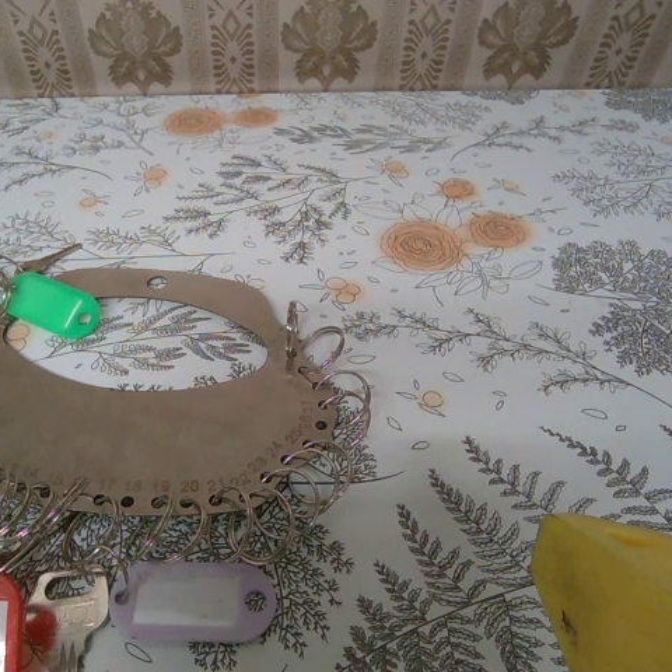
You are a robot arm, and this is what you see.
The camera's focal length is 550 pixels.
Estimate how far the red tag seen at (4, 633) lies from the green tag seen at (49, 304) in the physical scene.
roughly 12.9 cm
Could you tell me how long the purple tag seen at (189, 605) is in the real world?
roughly 5.0 cm
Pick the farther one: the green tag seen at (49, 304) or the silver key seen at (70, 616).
the green tag
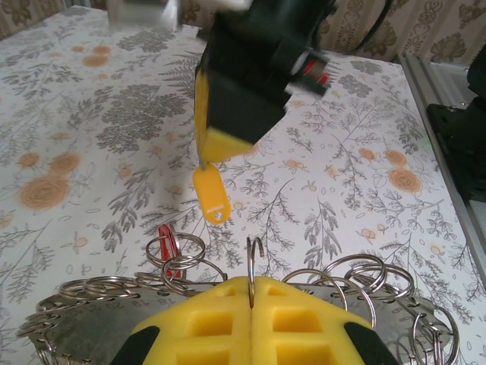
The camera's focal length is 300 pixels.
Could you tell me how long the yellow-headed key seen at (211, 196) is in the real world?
roughly 4.4 cm
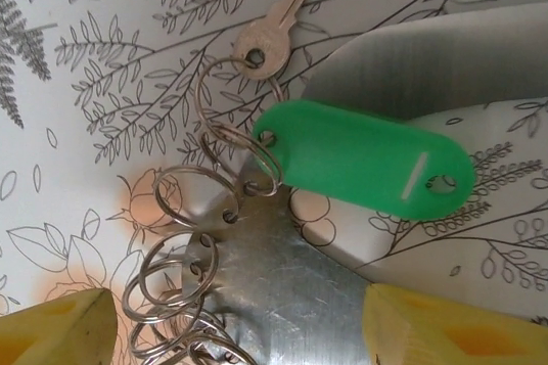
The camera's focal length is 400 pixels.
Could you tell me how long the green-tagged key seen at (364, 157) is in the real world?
roughly 5.0 cm
